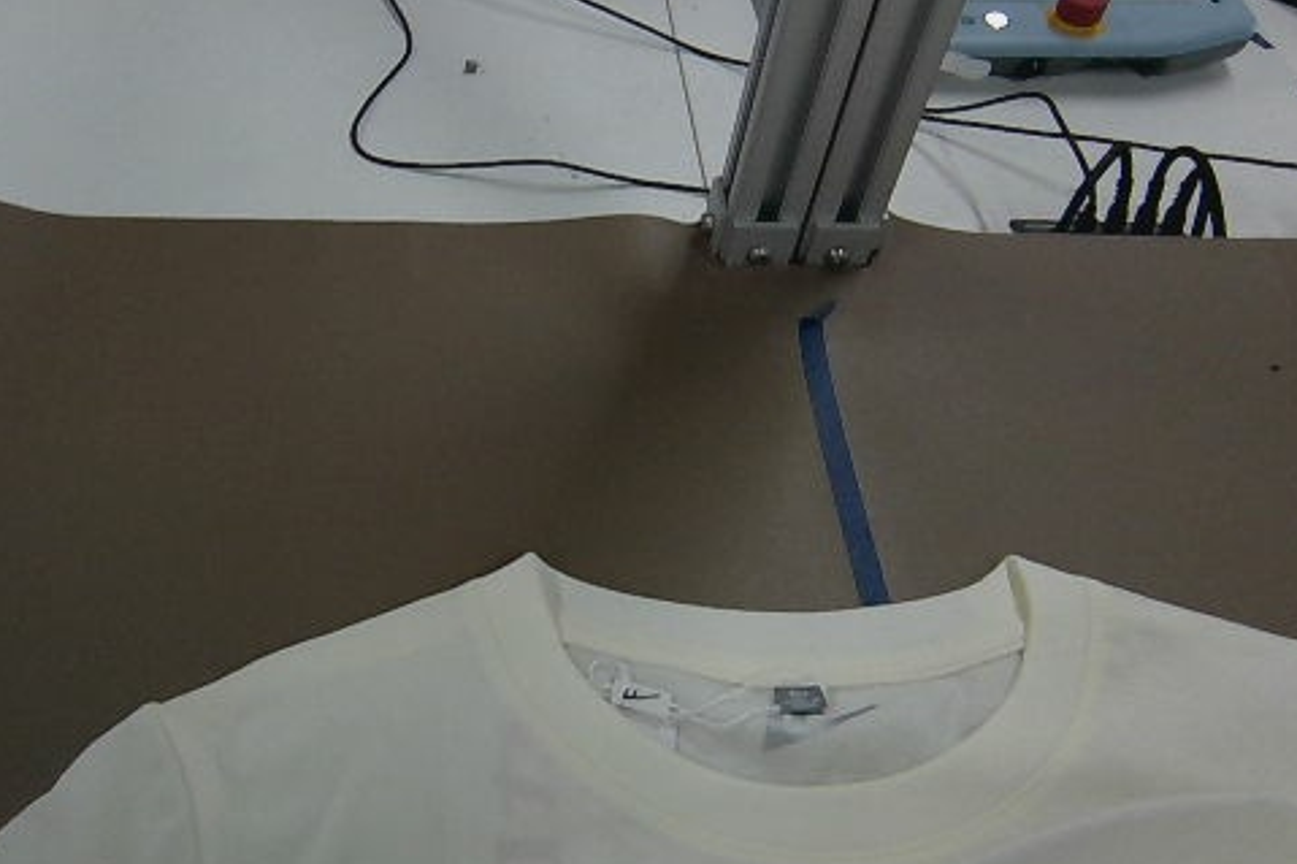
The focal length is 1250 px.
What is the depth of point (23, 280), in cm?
50.4
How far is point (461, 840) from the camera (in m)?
0.362
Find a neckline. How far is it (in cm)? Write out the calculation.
Pixel: (532, 608)
Opposite edges: (520, 710), (1075, 713)
Span in the image = √((1075 - 520)² + (713 - 710)²) = 555 px
Real span ≈ 17.6 cm
Distance from the camera = focal length · real span / span in the image = 1250 · 17.6 / 555 = 39.6 cm
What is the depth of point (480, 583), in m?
0.415
